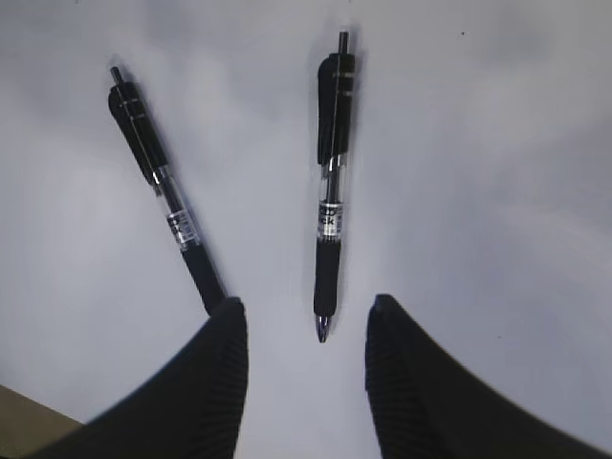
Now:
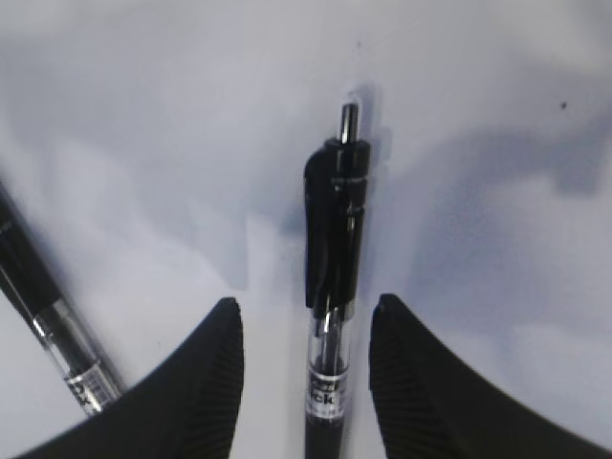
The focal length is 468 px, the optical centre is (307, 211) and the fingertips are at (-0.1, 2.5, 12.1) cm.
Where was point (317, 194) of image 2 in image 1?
[325, 84]
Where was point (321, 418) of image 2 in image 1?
[326, 235]
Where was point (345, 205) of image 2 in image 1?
[341, 88]
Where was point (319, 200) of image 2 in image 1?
[326, 88]
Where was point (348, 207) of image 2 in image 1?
[342, 90]
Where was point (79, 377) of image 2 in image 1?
[175, 213]
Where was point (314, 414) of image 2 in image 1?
[321, 233]
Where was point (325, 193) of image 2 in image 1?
[329, 83]
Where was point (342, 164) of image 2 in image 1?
[339, 65]
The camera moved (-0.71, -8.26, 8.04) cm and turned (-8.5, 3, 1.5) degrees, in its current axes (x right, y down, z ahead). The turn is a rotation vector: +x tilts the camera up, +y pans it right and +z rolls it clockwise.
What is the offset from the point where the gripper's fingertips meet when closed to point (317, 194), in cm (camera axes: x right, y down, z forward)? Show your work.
Same point in image 1: (325, 84)
Lens distortion: small
Without the rotation = (325, 84) rotated by (8.5, -3, -1.5) degrees = (296, 6)
Shift in y = 6 − 194 = -188 px
Pixels from centre = 6 − 211 = -205 px
Depth = (focal length × move down − pixels from centre × move ahead) / shift = (468 × (-8.26) − (-205) × 8.04) / (-188) = (-3865.68 − (-1648.2)) / (-188) = -2217.48 / (-188) = 11.8 cm
Right of the camera = (x − centre x) × depth / focal length = (317 − 307) × 11.8 / 468 = 0.3 cm
Down from the camera = (y − centre y) × depth / focal length = (194 − 211) × 11.8 / 468 = -0.4 cm
From the fingertips = (right, down, depth) − fingertips = (0.3, -0.4, 11.8) − (-0.1, 2.5, 12.1) = (0.4, -2.9, -0.3) cm
Would the fingertips close on that exact spot? no
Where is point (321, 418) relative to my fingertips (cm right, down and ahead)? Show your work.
Same point in image 1: (326, 235)
Lens distortion: small
Without the rotation = (326, 235) rotated by (8.5, -3, -1.5) degrees = (301, 165)
Shift in y = 165 − 418 = -253 px
Pixels from centre = 165 − 211 = -46 px
Depth = (focal length × move down − pixels from centre × move ahead) / shift = (468 × (-8.26) − (-46) × 8.04) / (-253) = (-3865.68 − (-369.84)) / (-253) = -3495.84 / (-253) = 13.8 cm
Right of the camera = (x − centre x) × depth / focal length = (321 − 307) × 13.8 / 468 = 0.4 cm
Down from the camera = (y − centre y) × depth / focal length = (418 − 211) × 13.8 / 468 = 6.1 cm
From the fingertips = (right, down, depth) − fingertips = (0.4, 6.1, 13.8) − (-0.1, 2.5, 12.1) = (0.5, 3.6, 1.7) cm
Would the fingertips close on that exact spot? no
